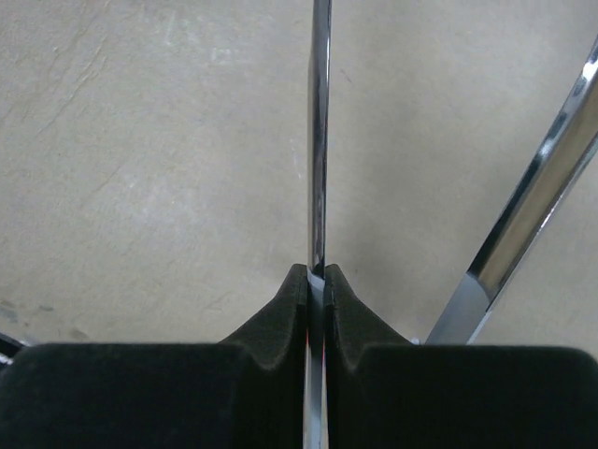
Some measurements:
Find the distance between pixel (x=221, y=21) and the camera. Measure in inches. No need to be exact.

6

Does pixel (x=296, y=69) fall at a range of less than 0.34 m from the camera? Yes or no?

Yes

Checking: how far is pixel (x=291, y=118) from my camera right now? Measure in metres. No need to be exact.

0.17

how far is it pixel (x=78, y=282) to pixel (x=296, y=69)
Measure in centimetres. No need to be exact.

14

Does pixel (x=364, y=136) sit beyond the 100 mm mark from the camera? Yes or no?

Yes

